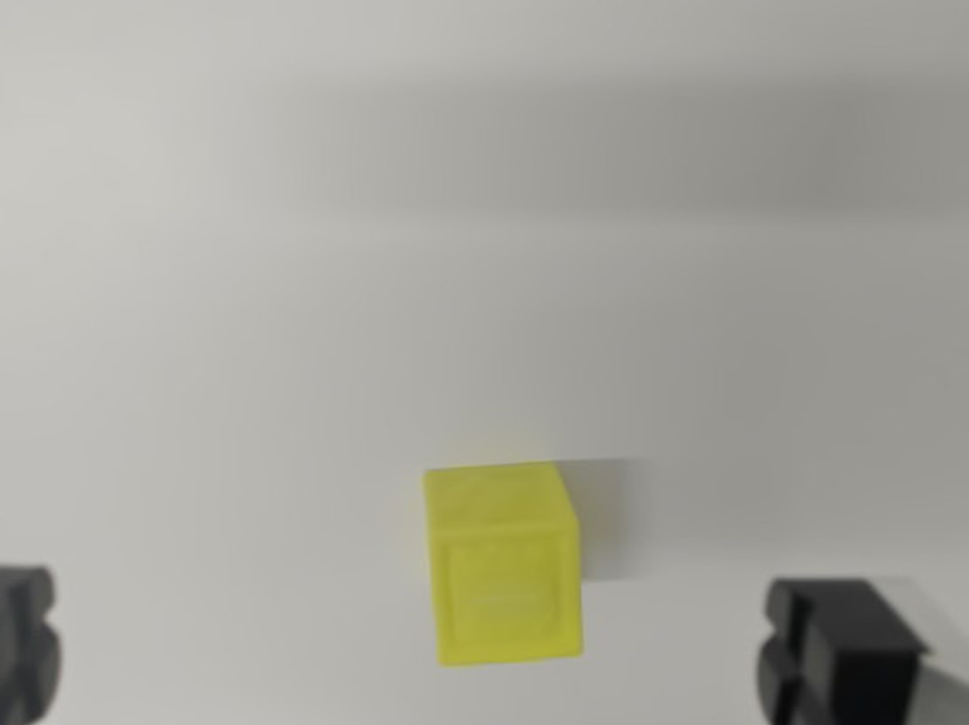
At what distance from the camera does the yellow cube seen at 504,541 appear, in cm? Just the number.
32.0
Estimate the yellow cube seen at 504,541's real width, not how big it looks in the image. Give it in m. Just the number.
0.053
